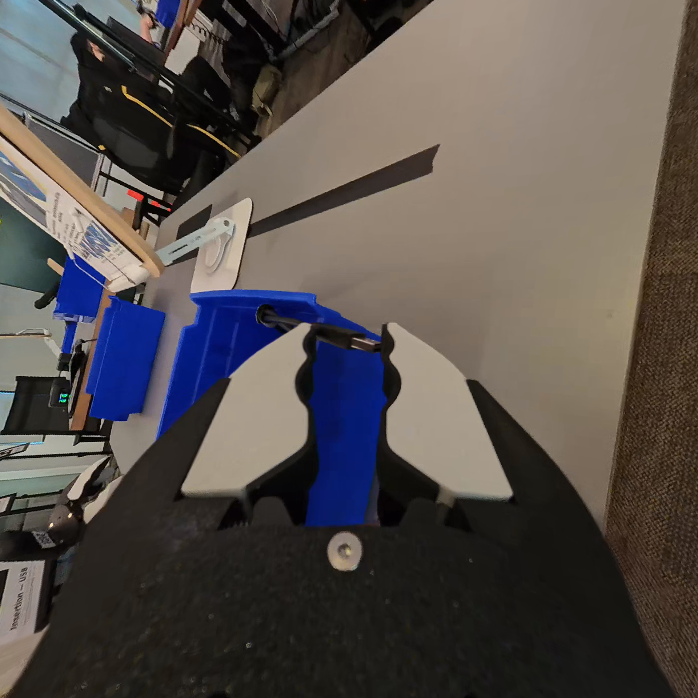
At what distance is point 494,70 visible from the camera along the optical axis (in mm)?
217

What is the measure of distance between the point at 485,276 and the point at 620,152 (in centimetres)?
8.7

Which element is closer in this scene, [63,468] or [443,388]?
[443,388]

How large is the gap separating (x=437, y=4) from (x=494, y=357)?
33.3 centimetres

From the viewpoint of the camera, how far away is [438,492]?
63mm

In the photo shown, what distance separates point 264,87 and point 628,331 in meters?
3.067

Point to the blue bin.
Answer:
(238, 359)

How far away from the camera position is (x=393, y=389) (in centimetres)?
9.3

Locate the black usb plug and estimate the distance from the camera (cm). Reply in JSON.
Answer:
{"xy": [349, 341], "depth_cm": 13.5}

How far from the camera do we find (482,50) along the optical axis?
22.8 cm

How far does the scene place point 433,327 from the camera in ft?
0.708

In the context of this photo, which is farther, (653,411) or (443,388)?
(653,411)

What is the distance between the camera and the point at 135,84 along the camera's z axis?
1383mm

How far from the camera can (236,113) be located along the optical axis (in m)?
2.654

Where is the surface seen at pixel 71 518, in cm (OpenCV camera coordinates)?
(-50.1, 30.6, 52.8)

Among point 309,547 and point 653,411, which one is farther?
point 653,411

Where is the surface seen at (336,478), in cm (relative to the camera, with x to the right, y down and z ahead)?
(-0.8, 8.7, 19.7)

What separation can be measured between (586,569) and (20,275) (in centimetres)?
473.9

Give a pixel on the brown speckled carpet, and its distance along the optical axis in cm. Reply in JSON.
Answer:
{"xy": [657, 340], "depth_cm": 65.7}

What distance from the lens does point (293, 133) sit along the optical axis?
0.429 metres
